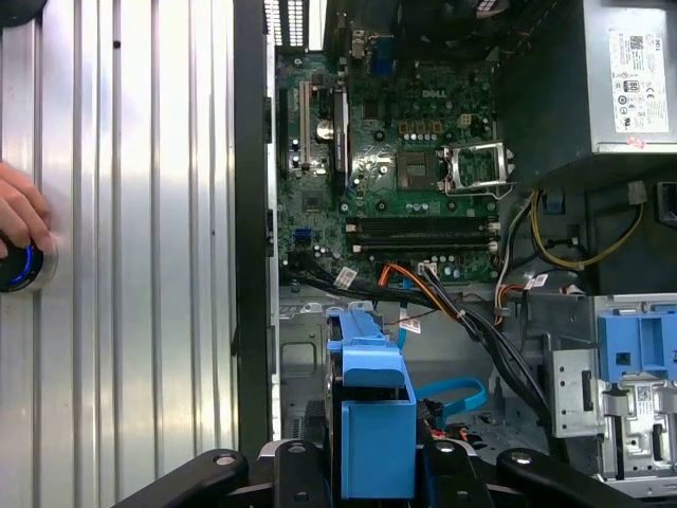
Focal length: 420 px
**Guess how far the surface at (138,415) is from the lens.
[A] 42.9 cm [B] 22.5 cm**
[A] 42.9 cm

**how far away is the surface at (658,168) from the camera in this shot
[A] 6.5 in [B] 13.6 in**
[B] 13.6 in

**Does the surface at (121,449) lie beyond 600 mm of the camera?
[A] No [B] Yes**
[A] No

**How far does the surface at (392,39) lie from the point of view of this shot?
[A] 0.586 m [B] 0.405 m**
[B] 0.405 m

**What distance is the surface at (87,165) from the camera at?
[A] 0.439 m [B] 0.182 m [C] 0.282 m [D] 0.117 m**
[A] 0.439 m

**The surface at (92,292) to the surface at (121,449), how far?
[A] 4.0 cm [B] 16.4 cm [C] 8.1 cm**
[B] 16.4 cm

